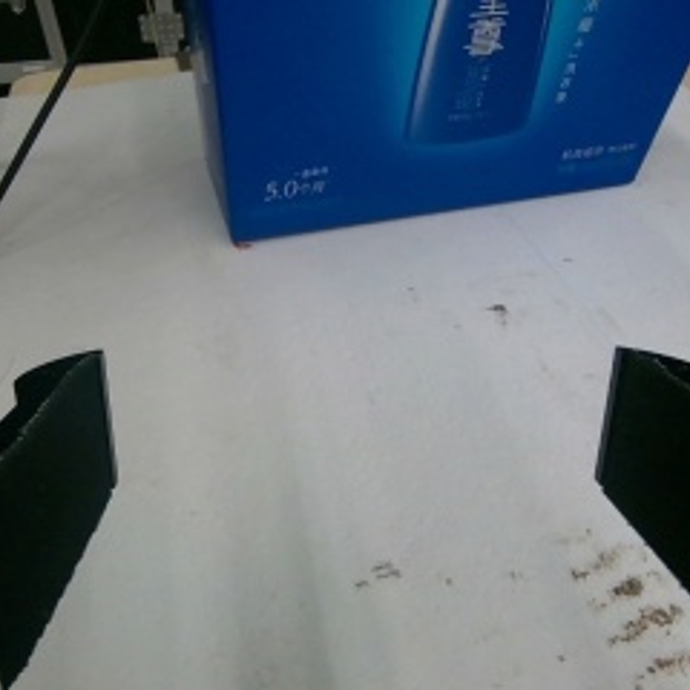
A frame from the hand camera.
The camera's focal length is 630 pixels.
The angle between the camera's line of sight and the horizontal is 46 deg.
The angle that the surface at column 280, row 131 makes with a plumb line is 1 deg.
